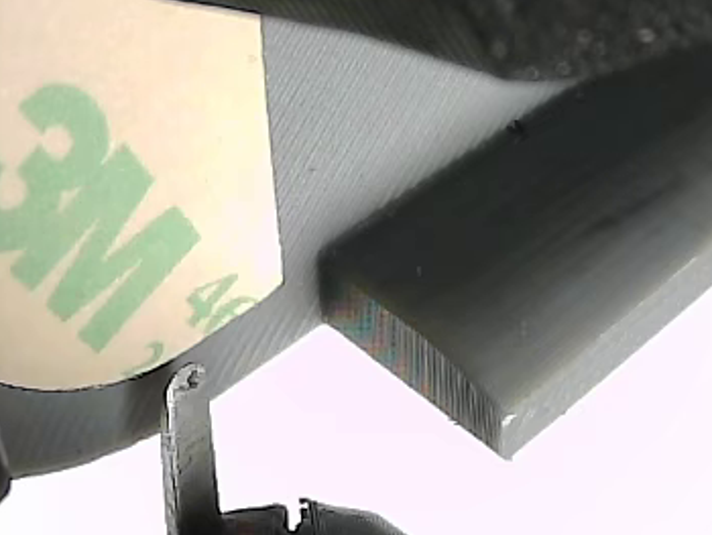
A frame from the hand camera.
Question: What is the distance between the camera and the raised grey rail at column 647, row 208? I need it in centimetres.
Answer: 12.2 centimetres

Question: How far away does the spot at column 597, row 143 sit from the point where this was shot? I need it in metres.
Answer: 0.127 metres

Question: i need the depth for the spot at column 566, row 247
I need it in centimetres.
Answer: 11.9 centimetres

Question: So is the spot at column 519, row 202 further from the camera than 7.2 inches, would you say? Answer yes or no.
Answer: No

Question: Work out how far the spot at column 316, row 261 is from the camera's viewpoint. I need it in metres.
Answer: 0.118 metres

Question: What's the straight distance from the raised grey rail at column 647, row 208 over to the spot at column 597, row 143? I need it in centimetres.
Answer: 0.9 centimetres

